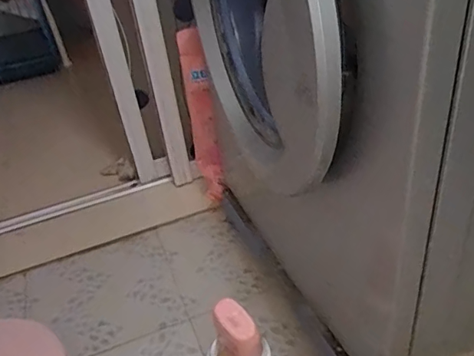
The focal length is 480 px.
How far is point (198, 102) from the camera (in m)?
1.044
